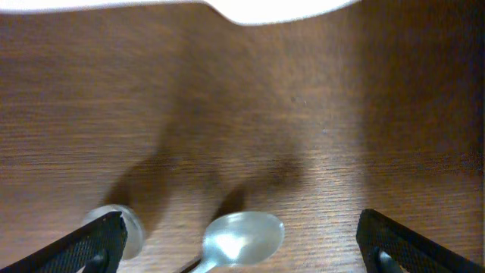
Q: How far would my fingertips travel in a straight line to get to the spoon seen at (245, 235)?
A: Approximately 15 mm
